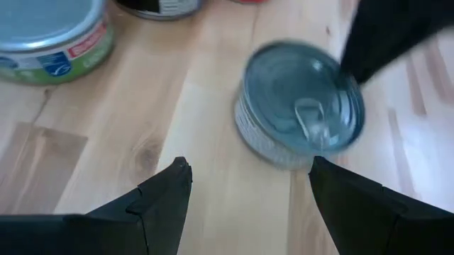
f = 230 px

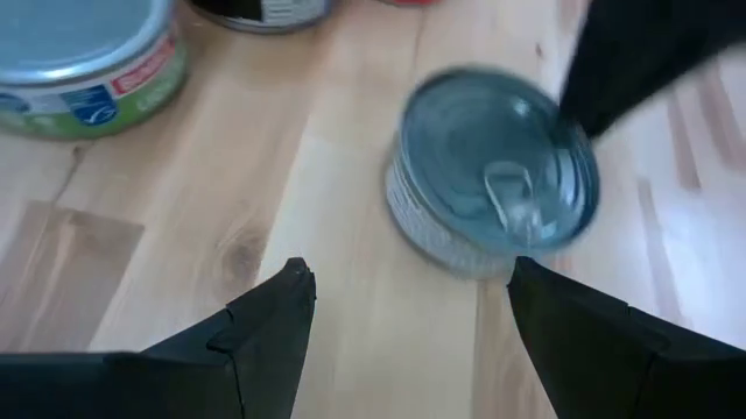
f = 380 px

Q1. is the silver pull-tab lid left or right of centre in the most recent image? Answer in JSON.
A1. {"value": "right"}

